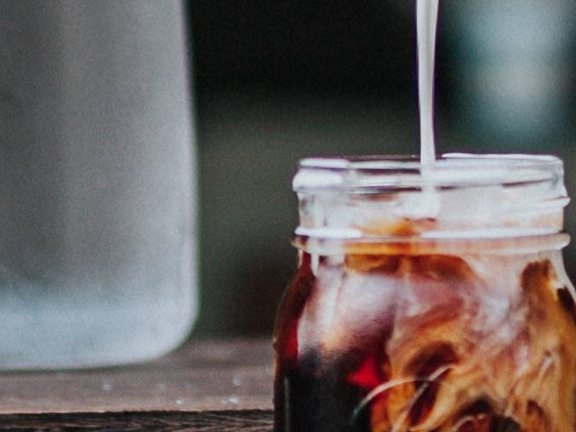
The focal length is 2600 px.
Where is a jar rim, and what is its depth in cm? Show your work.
Location: (424, 175)
Endpoints: (297, 175), (559, 168)
Size in the image = sqrt((559 - 297)^2 + (175 - 168)^2) = 262 px
True size: about 6.9 cm
Distance from the camera = focal length * true size / size in the image = 2600 * 6.9 / 262 = 68.5 cm
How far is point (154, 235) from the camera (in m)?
0.88
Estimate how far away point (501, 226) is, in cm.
68.4
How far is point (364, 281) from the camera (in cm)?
68.3
